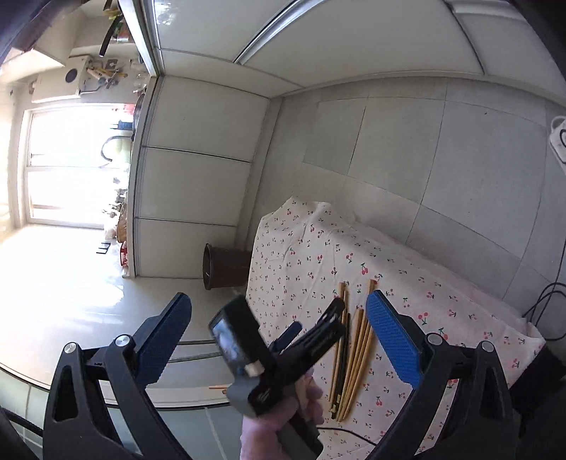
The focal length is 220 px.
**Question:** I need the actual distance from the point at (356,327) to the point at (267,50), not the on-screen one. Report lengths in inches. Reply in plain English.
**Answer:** The vector from the point at (356,327) to the point at (267,50) has a length of 29.4 in.

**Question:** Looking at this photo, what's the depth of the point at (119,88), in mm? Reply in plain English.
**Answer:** The point at (119,88) lies at roughly 1018 mm from the camera.

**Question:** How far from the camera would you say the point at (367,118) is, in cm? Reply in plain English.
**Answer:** From where the picture was taken, the point at (367,118) is about 60.8 cm away.

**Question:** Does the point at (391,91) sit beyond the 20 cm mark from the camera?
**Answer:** yes

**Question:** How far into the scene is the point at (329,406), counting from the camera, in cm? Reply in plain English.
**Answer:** The estimated depth of the point at (329,406) from the camera is 31.7 cm.

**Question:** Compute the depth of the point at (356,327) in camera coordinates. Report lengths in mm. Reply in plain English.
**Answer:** From the lens, the point at (356,327) is about 296 mm away.

